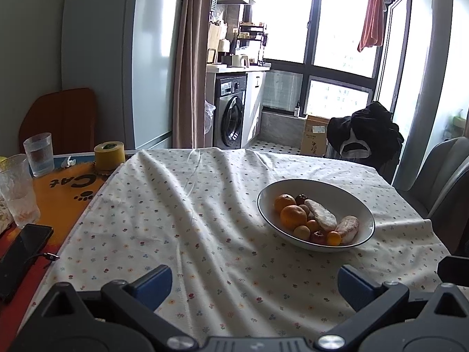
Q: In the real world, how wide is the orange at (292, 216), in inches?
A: I'd say 1.6 in.
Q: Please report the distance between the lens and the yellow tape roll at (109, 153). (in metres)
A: 0.544 m from the camera.
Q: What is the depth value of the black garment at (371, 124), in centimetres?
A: About 128.1 cm from the camera.
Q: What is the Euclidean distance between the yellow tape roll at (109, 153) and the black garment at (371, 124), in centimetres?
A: Close to 128.3 cm.
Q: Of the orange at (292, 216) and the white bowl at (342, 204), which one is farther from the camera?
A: I'd go with the white bowl.
